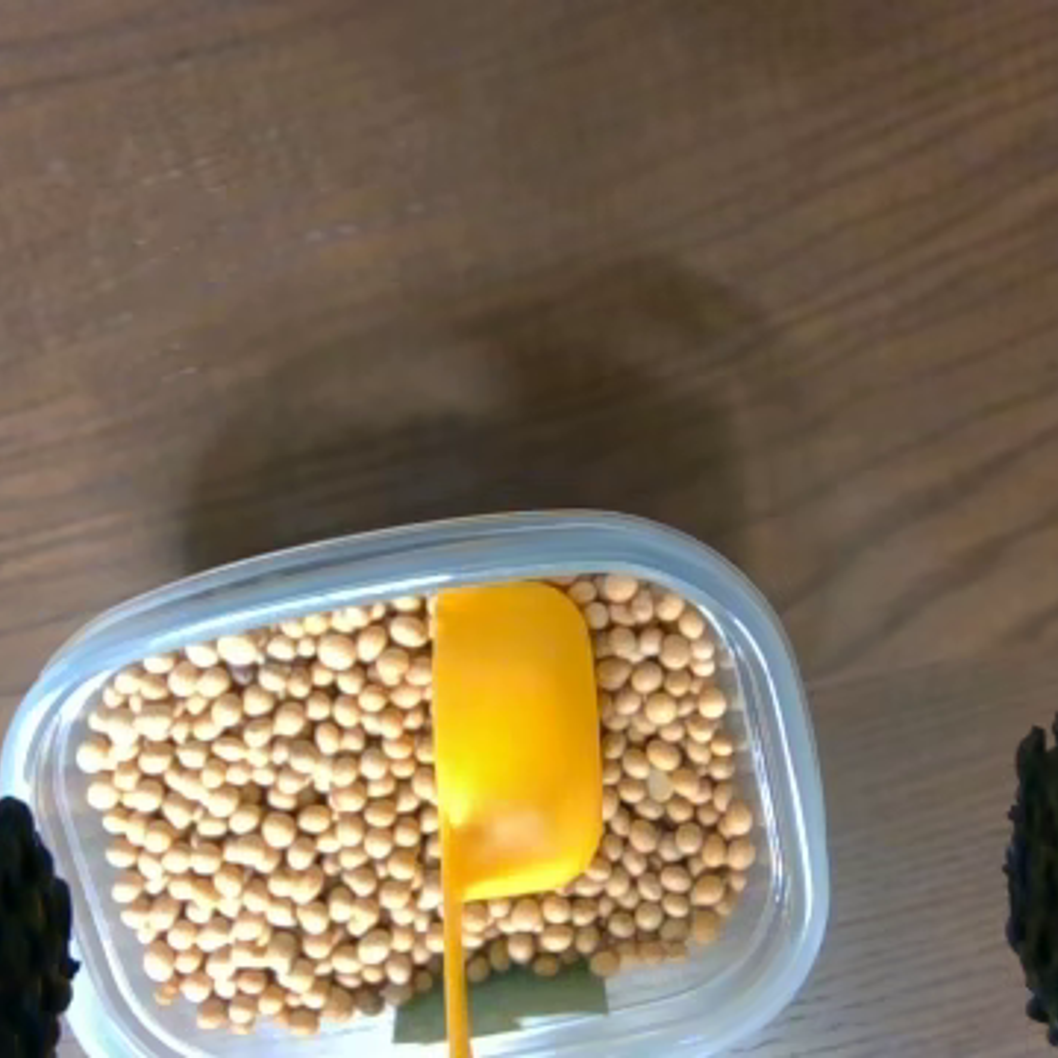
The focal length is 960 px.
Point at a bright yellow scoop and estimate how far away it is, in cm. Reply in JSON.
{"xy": [512, 662], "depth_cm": 19.1}
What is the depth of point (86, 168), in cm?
23.6
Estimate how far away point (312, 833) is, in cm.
20.7
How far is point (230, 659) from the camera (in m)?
0.199
